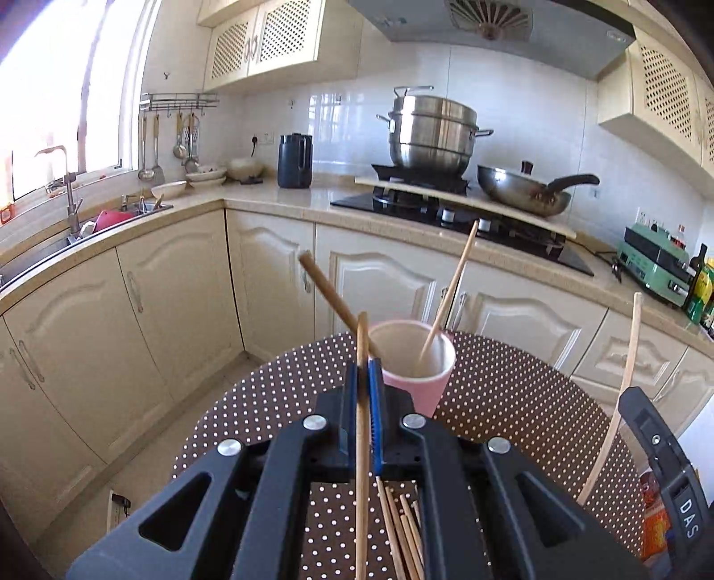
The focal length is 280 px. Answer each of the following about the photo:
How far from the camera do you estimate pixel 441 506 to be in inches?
1.86

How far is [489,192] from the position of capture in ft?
2.308

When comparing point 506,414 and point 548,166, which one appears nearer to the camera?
point 506,414

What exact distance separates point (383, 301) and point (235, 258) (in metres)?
0.596

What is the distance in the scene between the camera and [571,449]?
0.761ft

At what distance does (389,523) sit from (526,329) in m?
0.589

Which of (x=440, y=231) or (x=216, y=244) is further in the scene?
(x=216, y=244)

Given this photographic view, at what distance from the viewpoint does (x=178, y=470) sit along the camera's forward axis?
185 millimetres

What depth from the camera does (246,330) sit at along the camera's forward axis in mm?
1144

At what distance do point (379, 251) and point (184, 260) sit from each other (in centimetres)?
64.2

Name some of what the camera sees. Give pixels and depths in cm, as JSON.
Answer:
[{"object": "pink cup", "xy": [412, 379], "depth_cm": 19.7}]

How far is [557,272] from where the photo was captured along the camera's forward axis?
0.500m

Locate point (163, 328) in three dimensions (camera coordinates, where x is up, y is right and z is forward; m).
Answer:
(-0.103, -0.669, 0.760)

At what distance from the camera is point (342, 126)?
112.9cm

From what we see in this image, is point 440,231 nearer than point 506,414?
No

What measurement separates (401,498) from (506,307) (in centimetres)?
53.9

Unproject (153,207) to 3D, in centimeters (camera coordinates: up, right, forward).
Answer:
(33.1, -74.7, 74.7)

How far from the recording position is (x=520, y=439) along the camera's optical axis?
0.260 m
